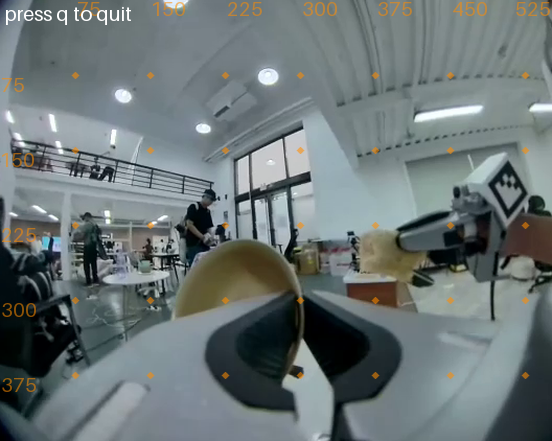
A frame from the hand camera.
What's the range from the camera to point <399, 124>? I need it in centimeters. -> 216 cm
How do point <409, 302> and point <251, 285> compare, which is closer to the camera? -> Point <251, 285>
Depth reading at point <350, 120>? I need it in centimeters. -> 223 cm
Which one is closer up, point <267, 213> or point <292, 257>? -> Point <292, 257>
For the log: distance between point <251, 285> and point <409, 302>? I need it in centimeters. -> 258 cm
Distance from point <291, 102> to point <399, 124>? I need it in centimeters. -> 366 cm
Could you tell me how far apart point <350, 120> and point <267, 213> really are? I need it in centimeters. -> 400 cm
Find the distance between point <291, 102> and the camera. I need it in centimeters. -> 449 cm
